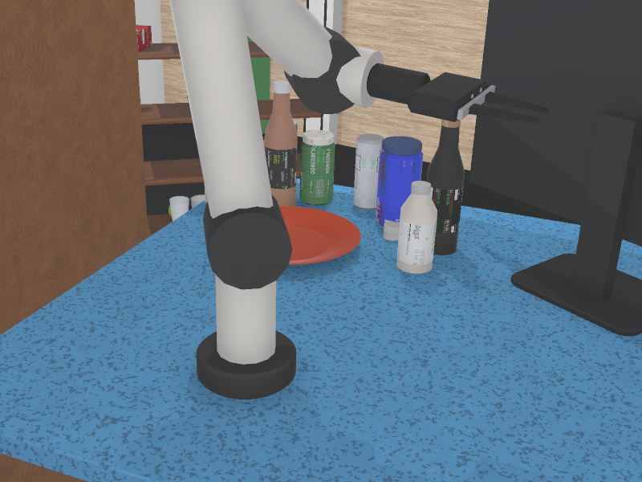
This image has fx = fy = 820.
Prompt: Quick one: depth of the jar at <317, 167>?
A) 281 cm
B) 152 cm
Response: B

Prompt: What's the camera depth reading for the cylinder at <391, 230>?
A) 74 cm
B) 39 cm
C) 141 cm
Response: C

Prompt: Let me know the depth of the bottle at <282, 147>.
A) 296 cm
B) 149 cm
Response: B

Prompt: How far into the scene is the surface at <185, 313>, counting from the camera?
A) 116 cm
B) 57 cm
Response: A

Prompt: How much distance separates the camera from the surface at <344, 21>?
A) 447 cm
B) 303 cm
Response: A

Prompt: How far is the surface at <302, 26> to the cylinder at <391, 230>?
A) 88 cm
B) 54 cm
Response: B

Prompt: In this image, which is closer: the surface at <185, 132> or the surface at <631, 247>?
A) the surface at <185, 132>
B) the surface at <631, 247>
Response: B

